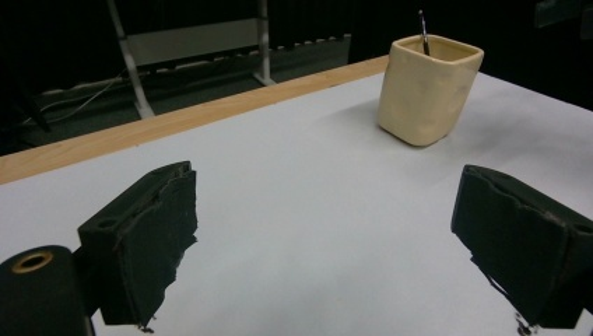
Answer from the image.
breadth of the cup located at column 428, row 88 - 10.1 cm
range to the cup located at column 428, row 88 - 33.0 cm
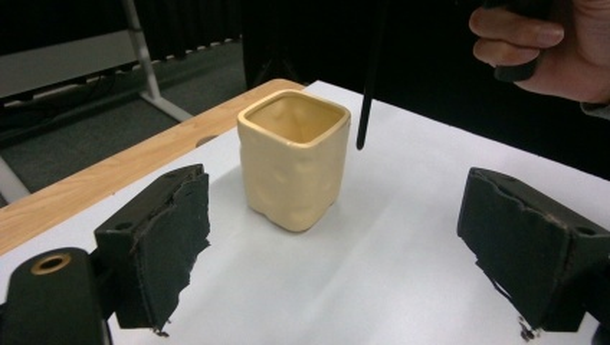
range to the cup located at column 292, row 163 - 25.4 cm
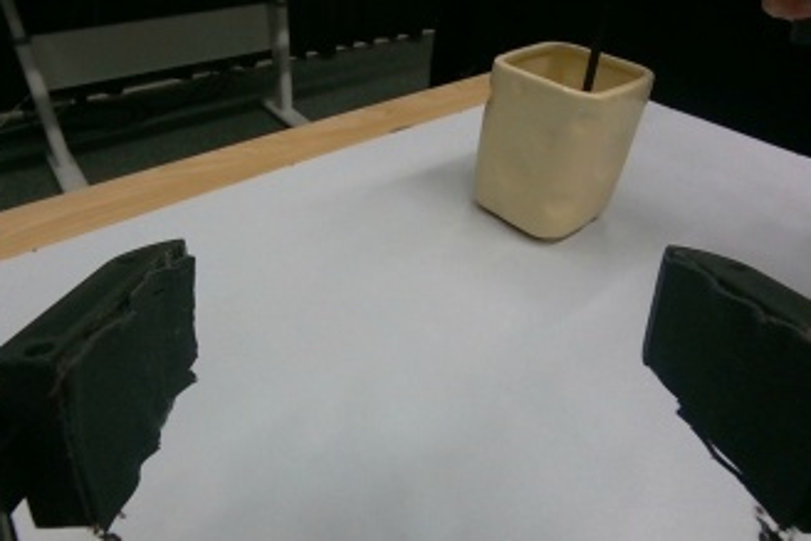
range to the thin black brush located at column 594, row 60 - 34.4 cm
